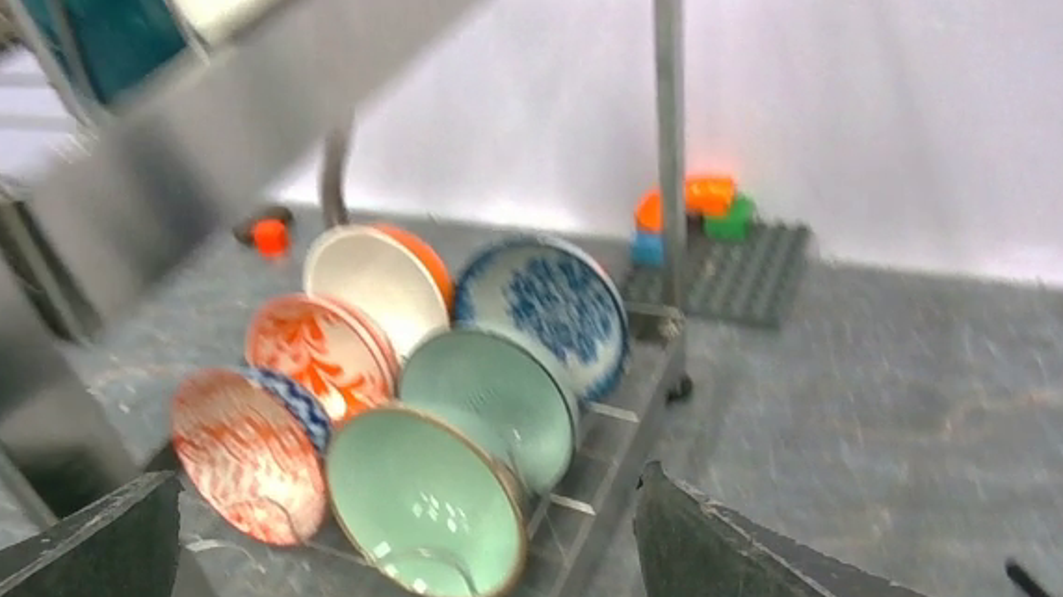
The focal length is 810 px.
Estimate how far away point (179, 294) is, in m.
0.81
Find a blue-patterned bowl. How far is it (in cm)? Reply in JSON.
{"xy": [536, 291], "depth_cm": 53.3}
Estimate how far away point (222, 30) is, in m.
0.15
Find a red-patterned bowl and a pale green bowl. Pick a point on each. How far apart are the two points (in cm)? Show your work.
Red-patterned bowl: pixel (240, 439), depth: about 52.0 cm
Pale green bowl: pixel (426, 497), depth: about 44.0 cm
Difference in the image plane: about 12.2 cm
Depth difference = 52.0 - 44.0 = 8.0 cm
Distance = sqrt(difference in the image plane^2 + depth difference^2) = sqrt(12.2^2 + 8.0^2) = 14.6 cm
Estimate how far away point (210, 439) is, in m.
0.51
